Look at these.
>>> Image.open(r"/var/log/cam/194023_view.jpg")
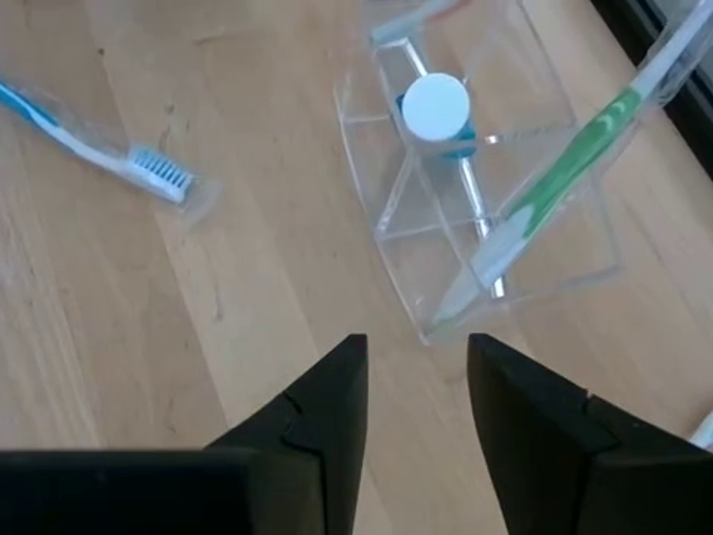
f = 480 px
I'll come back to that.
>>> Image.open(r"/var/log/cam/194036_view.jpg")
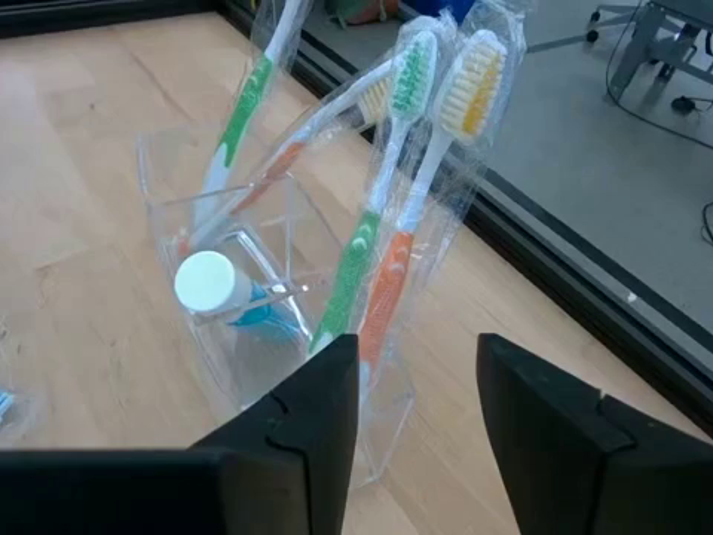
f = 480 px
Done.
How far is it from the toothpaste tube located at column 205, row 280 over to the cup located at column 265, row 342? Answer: 0.095 m
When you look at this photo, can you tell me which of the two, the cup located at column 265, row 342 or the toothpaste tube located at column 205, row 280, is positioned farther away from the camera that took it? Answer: the cup
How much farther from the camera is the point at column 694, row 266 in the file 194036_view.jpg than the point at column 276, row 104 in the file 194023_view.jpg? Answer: 1.332 m
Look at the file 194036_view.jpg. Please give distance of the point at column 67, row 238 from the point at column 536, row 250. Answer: 0.295 m
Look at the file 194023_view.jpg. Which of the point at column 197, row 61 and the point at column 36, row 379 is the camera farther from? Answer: the point at column 197, row 61
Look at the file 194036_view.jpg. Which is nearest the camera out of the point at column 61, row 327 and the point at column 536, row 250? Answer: the point at column 61, row 327
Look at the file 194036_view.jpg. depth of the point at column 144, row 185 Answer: 0.331 m
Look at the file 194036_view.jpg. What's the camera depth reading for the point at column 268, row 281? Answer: 0.289 m
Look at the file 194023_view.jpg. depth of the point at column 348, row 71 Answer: 0.266 m
